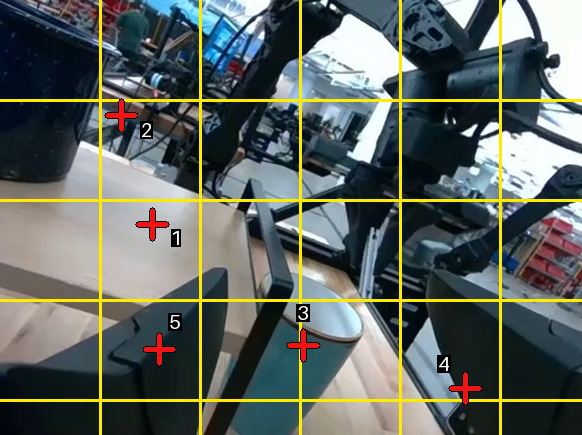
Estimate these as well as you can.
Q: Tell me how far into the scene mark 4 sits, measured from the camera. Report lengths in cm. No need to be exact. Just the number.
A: 9
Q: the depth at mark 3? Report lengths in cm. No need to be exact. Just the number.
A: 29
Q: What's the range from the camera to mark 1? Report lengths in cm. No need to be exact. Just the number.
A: 26
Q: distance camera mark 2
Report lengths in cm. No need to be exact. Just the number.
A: 176
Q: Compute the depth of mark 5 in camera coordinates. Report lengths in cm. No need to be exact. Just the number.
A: 7
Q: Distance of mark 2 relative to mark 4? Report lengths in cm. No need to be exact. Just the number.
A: 192
